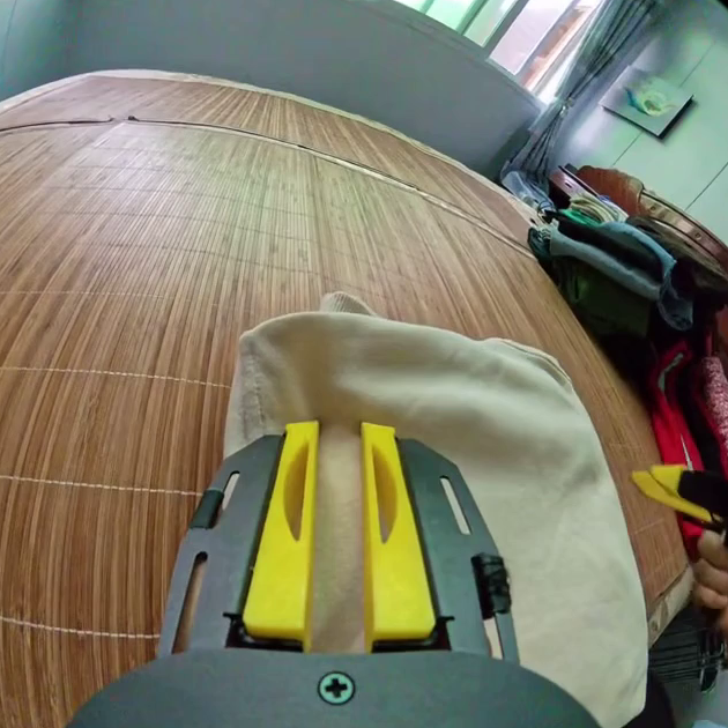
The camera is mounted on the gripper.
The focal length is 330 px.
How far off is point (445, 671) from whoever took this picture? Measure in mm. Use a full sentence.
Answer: Point (445, 671) sits 39 mm from the camera.
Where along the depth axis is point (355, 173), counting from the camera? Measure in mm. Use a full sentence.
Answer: In this image, the depth of point (355, 173) is roughly 645 mm.
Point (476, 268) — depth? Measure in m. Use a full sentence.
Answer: Looking through the camera, point (476, 268) is about 0.599 m away.
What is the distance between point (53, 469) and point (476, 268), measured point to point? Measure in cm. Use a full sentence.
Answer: The Euclidean distance from point (53, 469) to point (476, 268) measures 65.5 cm.
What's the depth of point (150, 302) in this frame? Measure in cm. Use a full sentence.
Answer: Point (150, 302) has a depth from the camera of 22.5 cm.
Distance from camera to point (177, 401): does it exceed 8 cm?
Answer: Yep
